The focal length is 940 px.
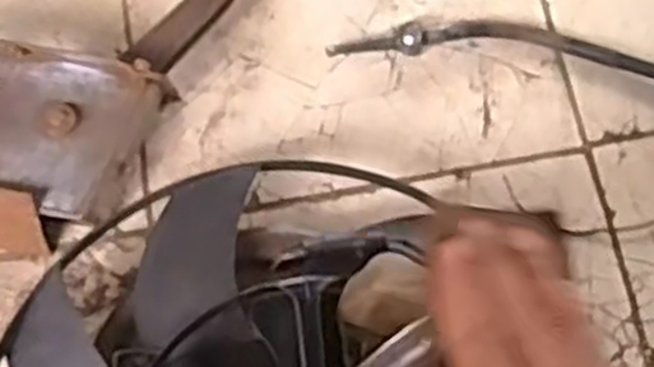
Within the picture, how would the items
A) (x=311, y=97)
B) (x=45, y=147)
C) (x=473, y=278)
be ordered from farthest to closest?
(x=311, y=97), (x=45, y=147), (x=473, y=278)

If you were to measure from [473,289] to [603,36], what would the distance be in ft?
1.94

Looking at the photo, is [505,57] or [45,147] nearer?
[45,147]

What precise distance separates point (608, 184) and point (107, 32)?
49.1cm

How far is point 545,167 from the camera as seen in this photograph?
2.778ft

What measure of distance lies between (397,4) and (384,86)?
87mm

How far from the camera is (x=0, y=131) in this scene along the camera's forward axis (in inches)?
32.04

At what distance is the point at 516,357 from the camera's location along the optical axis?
1.185 ft

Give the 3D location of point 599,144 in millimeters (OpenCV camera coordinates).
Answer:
(254, -36, 857)

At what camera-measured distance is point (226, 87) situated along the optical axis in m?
0.89

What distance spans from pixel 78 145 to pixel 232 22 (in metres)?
0.20

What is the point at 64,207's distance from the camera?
79.9cm

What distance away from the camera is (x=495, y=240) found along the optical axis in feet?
1.30

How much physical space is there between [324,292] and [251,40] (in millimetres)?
322

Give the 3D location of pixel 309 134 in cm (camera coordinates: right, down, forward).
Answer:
(-1.6, -4.6, 87.5)

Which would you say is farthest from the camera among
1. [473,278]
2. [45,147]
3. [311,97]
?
[311,97]

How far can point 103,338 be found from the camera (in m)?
0.77

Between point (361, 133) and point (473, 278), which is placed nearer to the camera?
point (473, 278)

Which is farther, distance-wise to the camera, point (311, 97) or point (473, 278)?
point (311, 97)

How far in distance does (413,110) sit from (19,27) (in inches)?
15.07

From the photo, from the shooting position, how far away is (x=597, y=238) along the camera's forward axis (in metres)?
0.83

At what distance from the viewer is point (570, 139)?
2.814ft

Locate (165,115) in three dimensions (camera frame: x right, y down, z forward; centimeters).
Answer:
(-14.7, -6.3, 87.8)
